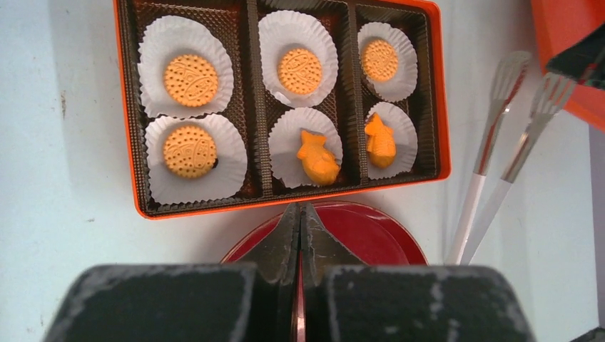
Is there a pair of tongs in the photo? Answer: Yes, on the right
The box @ <436, 106>, relative to the gripper: left side or right side? Answer: Right.
How far in front of the end effector tip, along its axis, is the box @ <436, 106>? (in cm) Roughly is fine. Answer: 20 cm.
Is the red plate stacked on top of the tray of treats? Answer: No, it's beside it
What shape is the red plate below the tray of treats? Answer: Round
